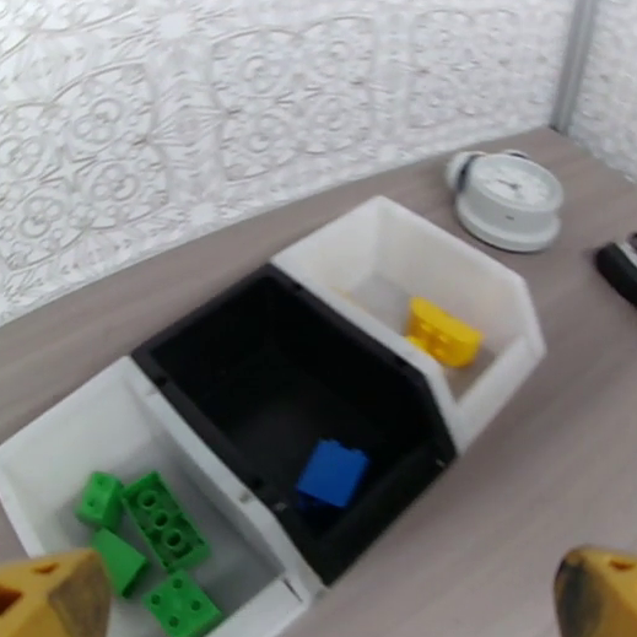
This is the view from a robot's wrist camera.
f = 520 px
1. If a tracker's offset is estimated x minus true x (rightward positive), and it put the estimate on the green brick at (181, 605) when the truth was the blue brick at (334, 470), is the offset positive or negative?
Negative
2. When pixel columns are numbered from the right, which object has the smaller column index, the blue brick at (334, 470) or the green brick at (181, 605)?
The blue brick
